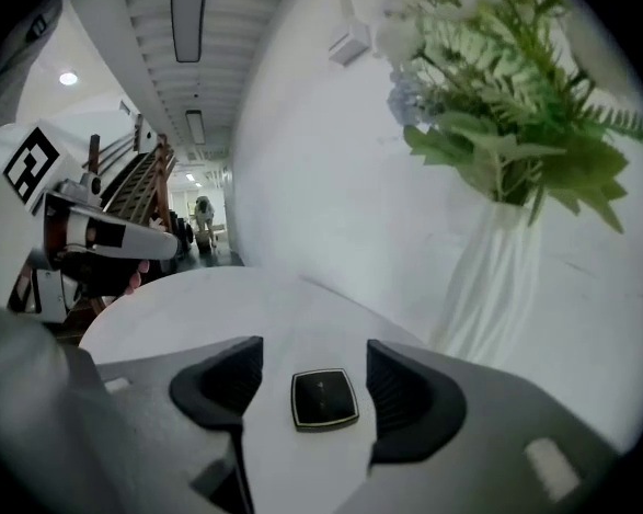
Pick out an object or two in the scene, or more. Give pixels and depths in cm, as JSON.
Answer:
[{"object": "compact", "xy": [324, 399], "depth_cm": 13.9}]

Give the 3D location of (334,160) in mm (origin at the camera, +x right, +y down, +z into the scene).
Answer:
(31, -219, 344)

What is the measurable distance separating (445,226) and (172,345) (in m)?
0.450

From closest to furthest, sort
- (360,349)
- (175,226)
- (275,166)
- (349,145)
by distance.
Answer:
(360,349)
(349,145)
(275,166)
(175,226)

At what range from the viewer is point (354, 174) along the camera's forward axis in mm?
305

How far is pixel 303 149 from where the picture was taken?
44.7 cm

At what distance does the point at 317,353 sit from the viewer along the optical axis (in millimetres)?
221

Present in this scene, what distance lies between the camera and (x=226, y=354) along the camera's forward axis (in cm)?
5.8

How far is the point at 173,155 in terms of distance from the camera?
8.336 ft

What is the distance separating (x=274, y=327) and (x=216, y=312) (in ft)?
0.454

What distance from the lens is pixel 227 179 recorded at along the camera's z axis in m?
2.716

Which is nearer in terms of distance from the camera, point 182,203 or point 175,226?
point 175,226

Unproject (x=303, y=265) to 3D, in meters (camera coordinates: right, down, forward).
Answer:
(-0.060, 0.030, 0.558)

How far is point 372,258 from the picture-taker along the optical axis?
0.994ft

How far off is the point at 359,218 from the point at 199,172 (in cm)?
464.2

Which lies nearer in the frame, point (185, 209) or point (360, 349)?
point (360, 349)

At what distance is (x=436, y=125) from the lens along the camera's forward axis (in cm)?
10.2

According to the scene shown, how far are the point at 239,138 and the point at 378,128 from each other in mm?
2128
